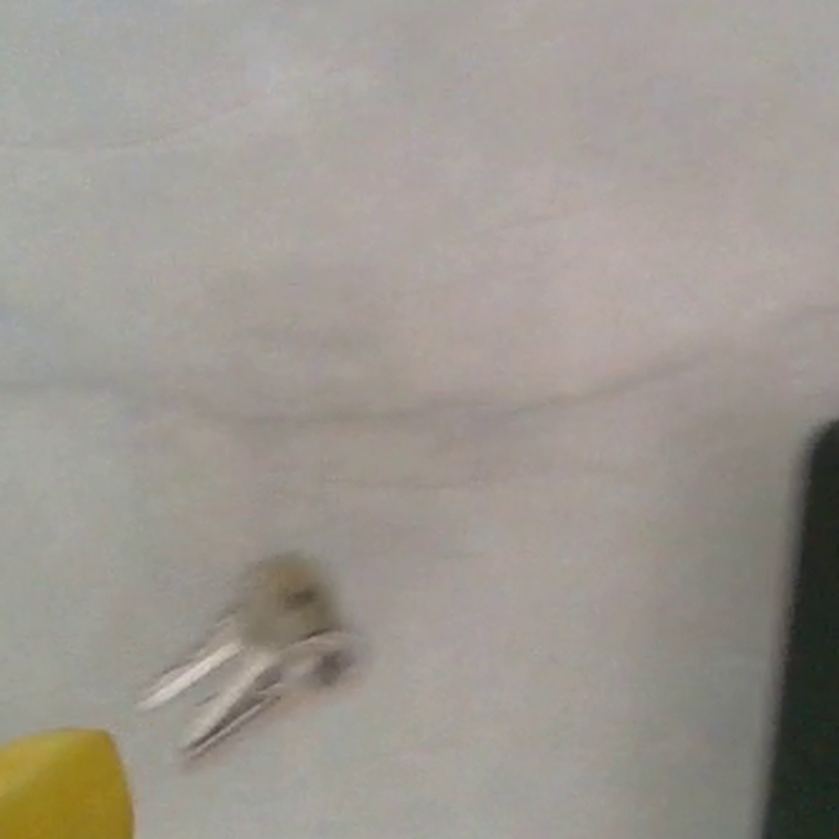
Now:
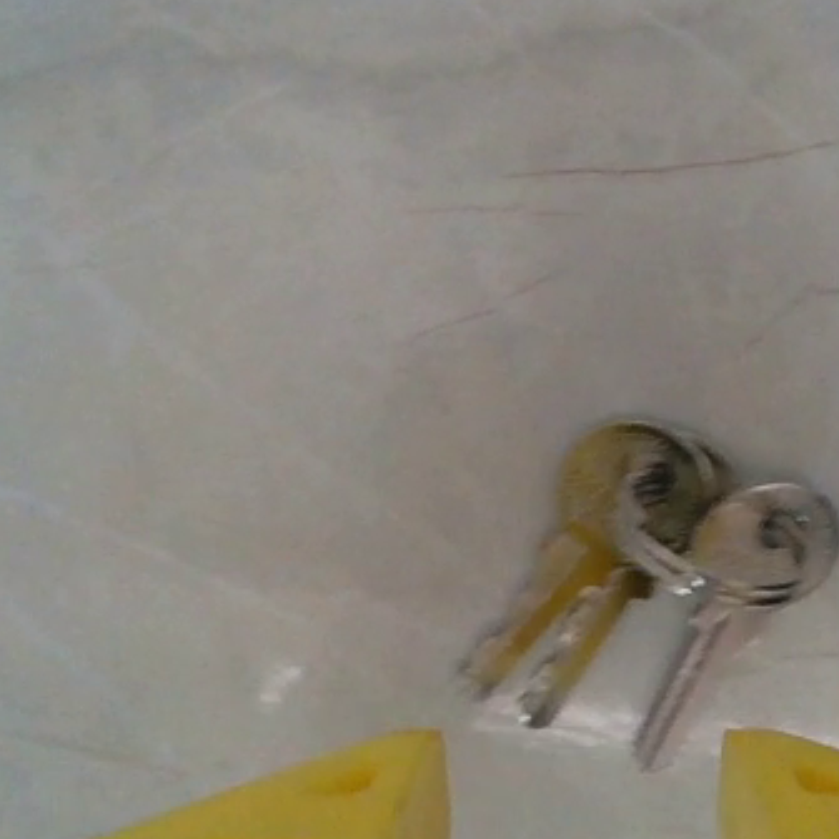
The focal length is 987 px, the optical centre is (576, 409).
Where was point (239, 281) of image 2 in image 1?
[142, 508]
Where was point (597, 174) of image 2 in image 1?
[350, 480]
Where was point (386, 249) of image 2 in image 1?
[231, 502]
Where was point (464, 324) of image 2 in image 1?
[266, 546]
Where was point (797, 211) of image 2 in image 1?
[446, 512]
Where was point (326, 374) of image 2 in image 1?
[182, 564]
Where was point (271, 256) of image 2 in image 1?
[164, 497]
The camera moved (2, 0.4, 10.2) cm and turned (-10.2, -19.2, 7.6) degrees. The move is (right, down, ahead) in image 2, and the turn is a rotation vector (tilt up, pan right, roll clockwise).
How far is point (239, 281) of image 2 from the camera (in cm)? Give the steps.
Match in image 1: (142, 508)
Lens distortion: small
Corrected for the turn = (142, 508) rotated by (10.2, 19.2, -7.6) degrees = (503, 361)
Parallax in x = 503 - 239 = 264 px
Pixels from centre = 503 - 576 = -73 px
Depth = (focal length · move right - pixels from centre · move ahead) / parallax = (987 · 2 - (-73) · 10.2) / 264 = (1974 - (-744.6)) / 264 = 2718.6 / 264 = 10.3 cm
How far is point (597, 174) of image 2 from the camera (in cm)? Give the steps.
Match in image 1: (350, 480)
Lens distortion: small
Corrected for the turn = (350, 480) rotated by (10.2, 19.2, -7.6) degrees = (684, 310)
Parallax in y = 310 - 174 = 136 px
Pixels from centre = 310 - 409 = -99 px
Depth = (focal length · move down - pixels from centre · move ahead) / parallax = (987 · 0.4 - (-99) · 10.2) / 136 = (394.8 - (-1009.8)) / 136 = 1404.6 / 136 = 10.3 cm
